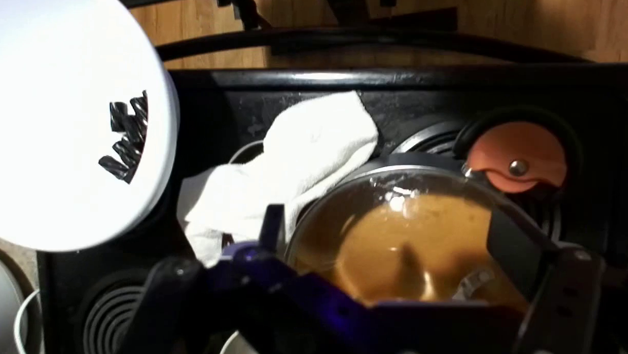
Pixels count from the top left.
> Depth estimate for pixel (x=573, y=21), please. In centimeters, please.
Approximately 121.1cm.
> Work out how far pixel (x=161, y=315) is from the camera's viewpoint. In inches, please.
It's about 3.5in away.
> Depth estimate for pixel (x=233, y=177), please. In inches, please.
Approximately 16.7in.
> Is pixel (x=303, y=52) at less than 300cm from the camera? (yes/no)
yes
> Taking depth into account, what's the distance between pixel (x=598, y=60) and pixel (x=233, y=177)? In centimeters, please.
133.9cm
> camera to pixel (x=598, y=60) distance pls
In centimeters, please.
Around 121.7cm.
